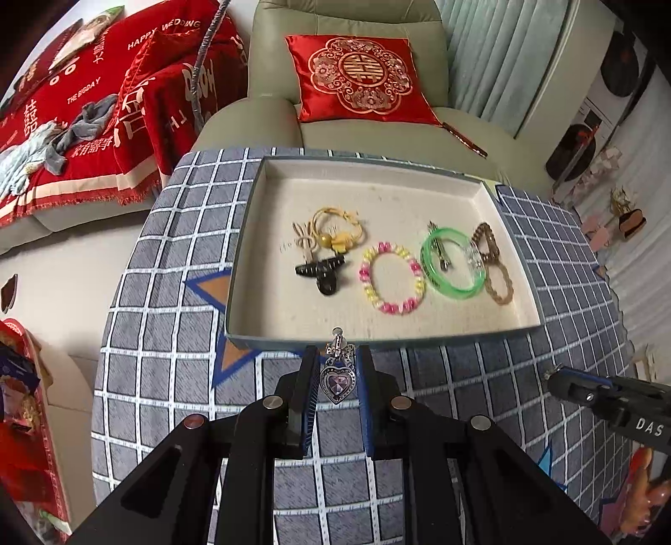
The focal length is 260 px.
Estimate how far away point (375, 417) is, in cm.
7.4
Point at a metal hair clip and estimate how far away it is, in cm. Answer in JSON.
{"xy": [336, 377], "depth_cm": 12.4}
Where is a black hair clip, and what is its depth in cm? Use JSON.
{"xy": [322, 269], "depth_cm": 21.4}
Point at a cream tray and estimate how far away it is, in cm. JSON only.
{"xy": [278, 309], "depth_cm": 20.9}
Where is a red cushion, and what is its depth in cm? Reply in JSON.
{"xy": [348, 76], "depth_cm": 53.9}
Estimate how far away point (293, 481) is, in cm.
14.8
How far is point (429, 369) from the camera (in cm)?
20.2
